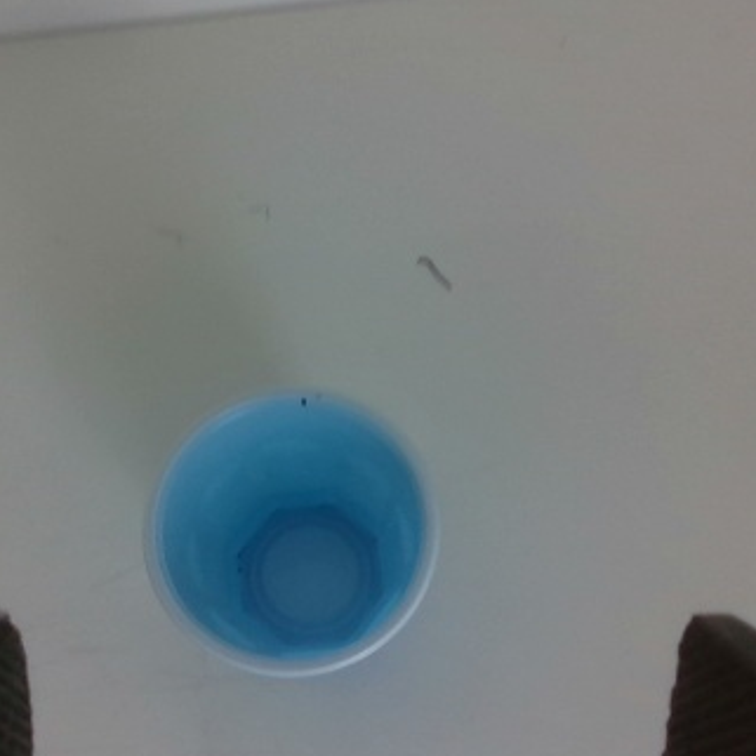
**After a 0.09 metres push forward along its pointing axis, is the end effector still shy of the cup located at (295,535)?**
Yes

